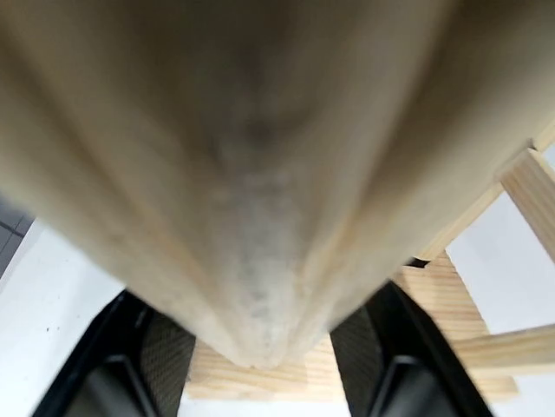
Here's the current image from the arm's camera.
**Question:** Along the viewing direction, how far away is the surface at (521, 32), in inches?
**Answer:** 2

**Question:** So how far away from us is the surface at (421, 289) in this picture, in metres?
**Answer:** 0.23

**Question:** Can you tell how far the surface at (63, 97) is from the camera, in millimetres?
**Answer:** 62

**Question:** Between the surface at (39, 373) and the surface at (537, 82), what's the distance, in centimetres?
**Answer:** 28

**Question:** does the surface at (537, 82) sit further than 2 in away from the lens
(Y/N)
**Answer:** Y

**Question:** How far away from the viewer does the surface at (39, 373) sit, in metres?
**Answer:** 0.17

